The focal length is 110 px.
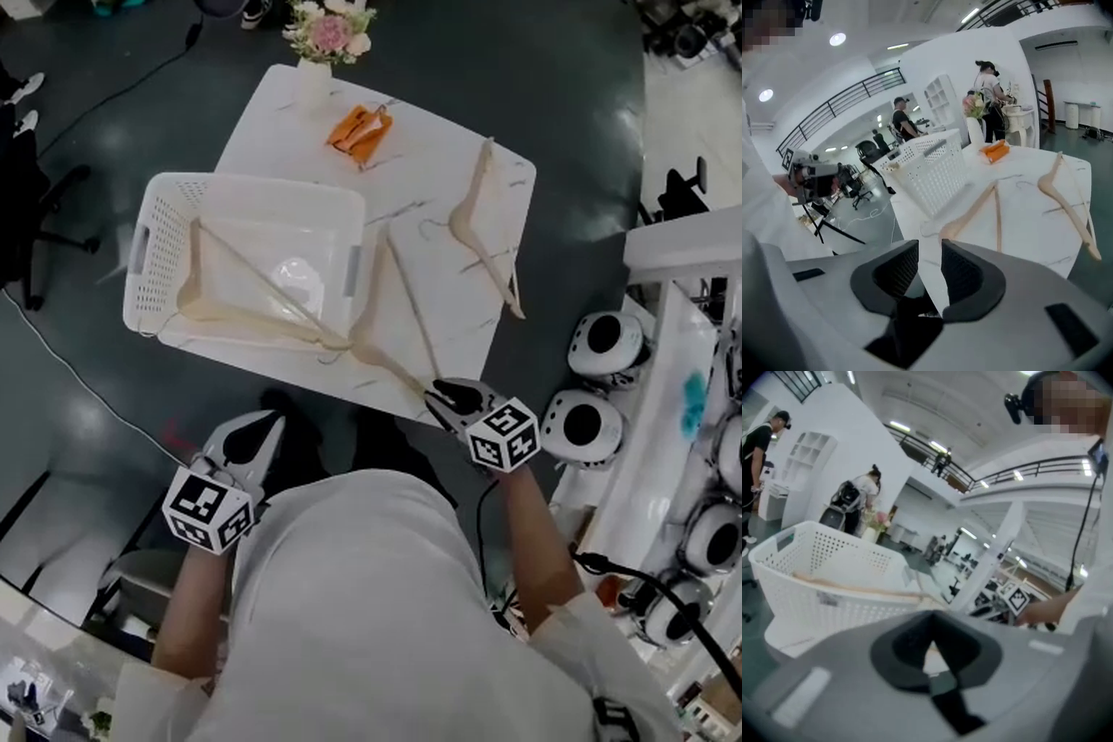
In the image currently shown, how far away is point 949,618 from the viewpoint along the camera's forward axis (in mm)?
88

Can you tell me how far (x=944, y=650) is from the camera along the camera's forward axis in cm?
7.8

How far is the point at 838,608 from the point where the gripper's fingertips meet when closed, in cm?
17.8

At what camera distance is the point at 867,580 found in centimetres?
40.2

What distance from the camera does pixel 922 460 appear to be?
299.0cm

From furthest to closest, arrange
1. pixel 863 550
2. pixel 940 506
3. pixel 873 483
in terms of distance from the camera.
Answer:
pixel 940 506 → pixel 873 483 → pixel 863 550

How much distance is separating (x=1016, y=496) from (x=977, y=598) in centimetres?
232.1

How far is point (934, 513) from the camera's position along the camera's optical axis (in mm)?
4387

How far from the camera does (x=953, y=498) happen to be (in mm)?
3431

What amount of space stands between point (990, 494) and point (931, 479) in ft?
6.190

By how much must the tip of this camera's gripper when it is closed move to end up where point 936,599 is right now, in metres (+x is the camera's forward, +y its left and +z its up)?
(0.548, -0.044, -0.218)

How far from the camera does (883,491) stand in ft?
5.837

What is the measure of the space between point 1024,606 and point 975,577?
1.643 metres

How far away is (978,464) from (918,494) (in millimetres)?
2867

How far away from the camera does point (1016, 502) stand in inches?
57.51

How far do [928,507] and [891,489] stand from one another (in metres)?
2.626

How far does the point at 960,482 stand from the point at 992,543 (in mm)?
2995

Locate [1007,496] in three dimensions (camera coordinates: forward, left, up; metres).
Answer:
(1.682, -1.558, 1.181)

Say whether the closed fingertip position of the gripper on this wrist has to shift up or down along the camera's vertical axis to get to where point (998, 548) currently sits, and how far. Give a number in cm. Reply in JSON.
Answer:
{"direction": "up", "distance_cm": 17.8}

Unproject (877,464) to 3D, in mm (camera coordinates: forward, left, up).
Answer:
(1554, 932, 1673)

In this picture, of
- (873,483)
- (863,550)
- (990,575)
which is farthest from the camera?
(990,575)

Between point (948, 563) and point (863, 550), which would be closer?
point (863, 550)

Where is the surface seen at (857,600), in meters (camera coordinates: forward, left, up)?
(0.159, 0.118, -0.074)

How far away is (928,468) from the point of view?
10.323ft

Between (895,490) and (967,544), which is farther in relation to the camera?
(967,544)

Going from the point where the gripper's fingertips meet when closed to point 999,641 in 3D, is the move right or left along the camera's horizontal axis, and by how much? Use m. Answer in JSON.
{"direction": "right", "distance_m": 0.027}

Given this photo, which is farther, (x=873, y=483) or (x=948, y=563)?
(x=948, y=563)
